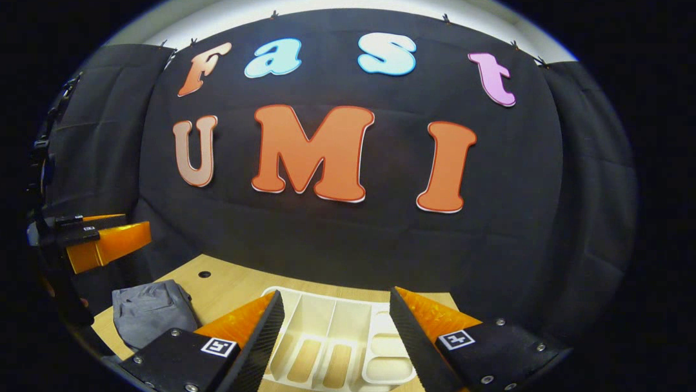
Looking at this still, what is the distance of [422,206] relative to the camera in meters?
0.568

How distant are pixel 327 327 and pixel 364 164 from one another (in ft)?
1.591

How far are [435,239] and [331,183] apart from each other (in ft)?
1.225

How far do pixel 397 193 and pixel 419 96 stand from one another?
1.067 feet

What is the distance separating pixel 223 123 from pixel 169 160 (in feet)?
1.144

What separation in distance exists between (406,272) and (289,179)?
0.515 meters

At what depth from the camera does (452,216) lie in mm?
565

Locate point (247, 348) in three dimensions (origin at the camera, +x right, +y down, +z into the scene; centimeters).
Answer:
(-4.5, 8.1, 6.2)

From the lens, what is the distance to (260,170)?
582 millimetres

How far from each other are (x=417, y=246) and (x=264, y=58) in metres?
0.873

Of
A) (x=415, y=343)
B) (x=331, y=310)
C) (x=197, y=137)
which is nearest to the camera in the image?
(x=415, y=343)

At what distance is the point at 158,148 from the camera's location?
600mm

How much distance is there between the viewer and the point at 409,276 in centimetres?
63.8

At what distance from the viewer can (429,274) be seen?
24.71 inches

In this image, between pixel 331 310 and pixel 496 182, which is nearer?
pixel 331 310

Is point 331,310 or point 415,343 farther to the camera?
point 331,310

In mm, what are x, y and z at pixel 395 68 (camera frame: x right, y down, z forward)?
(148, -423, 485)

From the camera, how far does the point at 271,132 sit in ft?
1.803

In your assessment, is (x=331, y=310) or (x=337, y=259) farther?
(x=337, y=259)

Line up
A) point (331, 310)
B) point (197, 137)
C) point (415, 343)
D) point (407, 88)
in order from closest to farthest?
point (415, 343) < point (331, 310) < point (407, 88) < point (197, 137)

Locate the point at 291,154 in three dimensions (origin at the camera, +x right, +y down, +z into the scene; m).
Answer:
(-0.159, -0.138, 0.560)

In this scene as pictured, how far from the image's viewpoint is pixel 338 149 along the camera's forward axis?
54.7 cm

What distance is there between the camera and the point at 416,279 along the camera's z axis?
64.0 cm
